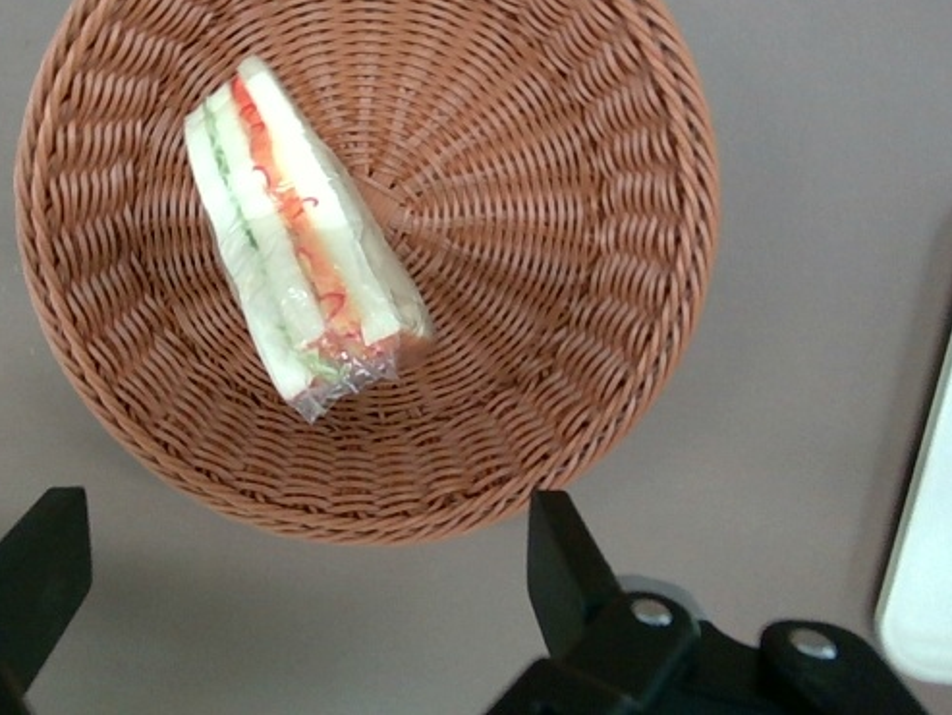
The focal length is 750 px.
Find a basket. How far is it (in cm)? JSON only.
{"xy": [483, 58], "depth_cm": 33.6}
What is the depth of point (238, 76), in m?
0.32
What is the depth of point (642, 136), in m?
0.32
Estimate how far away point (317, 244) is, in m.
0.26
